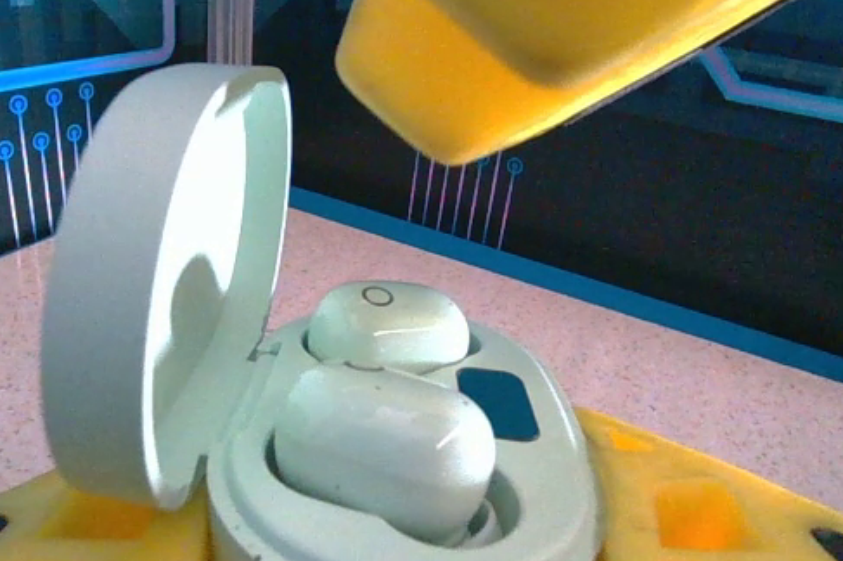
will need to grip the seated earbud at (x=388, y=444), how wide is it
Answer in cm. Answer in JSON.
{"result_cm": 1.3}
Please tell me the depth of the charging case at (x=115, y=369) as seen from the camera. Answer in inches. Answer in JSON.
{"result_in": 1.8}
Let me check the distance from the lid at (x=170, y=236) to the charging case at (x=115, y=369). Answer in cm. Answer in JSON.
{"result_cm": 1.0}
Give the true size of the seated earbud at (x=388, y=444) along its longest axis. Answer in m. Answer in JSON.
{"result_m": 0.020}
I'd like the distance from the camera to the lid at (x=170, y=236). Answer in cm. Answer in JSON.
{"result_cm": 4.7}
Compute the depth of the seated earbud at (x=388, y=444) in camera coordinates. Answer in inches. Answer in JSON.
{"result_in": 2.4}
